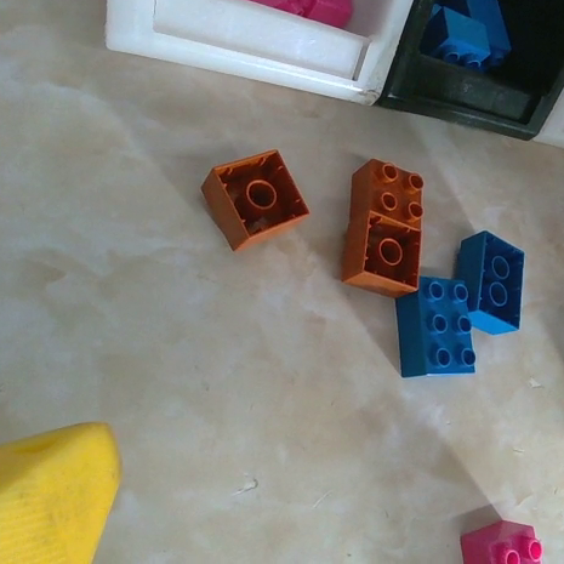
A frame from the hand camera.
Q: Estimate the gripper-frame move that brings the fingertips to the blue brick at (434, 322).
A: right 4 cm, down 5 cm, forward 13 cm
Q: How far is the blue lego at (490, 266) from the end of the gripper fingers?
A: approx. 18 cm
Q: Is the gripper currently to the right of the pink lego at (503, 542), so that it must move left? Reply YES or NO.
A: NO
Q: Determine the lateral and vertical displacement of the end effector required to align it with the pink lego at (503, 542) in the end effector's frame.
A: right 7 cm, down 13 cm
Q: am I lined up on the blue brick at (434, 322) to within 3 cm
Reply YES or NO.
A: NO
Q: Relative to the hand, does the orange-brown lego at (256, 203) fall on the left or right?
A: left
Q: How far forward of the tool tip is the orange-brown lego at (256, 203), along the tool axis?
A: approx. 13 cm
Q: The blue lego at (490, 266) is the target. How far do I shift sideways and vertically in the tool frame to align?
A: right 7 cm, down 4 cm
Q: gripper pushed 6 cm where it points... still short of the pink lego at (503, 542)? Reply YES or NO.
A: YES
